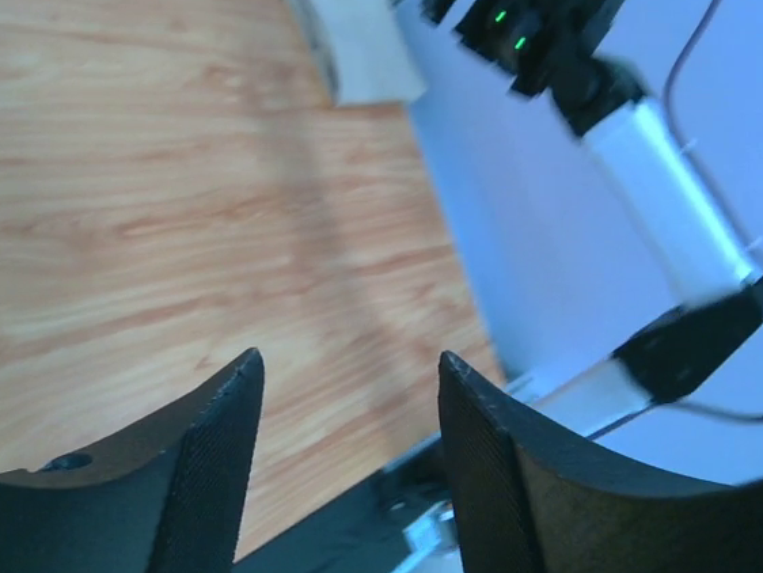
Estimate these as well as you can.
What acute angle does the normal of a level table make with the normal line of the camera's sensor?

About 46°.

